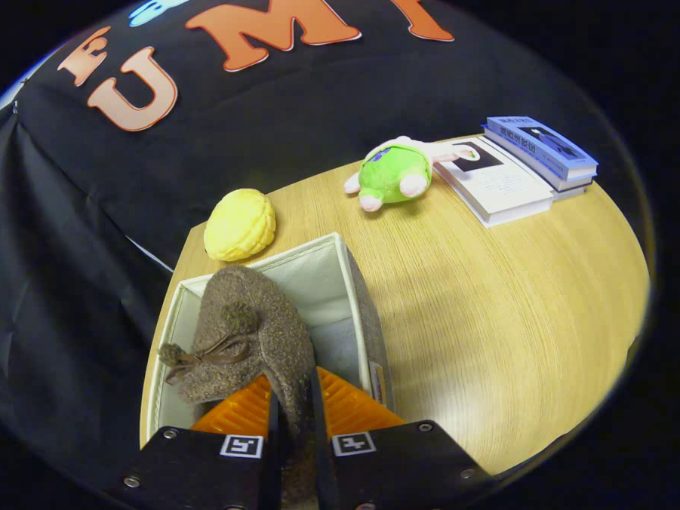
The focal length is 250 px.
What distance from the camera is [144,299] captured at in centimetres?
61.8

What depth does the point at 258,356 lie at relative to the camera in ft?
0.403

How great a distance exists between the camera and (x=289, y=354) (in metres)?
0.128

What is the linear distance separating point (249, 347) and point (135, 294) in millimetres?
769

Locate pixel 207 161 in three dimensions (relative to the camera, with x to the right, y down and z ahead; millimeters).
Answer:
(-360, -315, 587)

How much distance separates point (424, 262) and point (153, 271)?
0.851 metres

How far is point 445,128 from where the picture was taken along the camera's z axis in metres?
0.577

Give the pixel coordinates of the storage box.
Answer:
(358,289)

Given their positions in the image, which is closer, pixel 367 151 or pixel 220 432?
pixel 220 432

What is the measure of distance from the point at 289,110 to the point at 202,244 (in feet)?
1.530

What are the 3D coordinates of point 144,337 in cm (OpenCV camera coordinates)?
(-63.5, 31.4, 58.6)

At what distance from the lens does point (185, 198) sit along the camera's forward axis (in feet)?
2.167

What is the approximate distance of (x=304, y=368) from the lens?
127 millimetres

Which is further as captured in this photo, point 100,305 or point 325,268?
point 100,305

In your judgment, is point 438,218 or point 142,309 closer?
point 438,218

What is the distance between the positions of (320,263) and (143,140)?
72.4 centimetres

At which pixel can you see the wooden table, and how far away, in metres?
(482, 304), 0.281 metres

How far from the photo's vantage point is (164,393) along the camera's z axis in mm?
141

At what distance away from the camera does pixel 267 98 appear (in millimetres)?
482
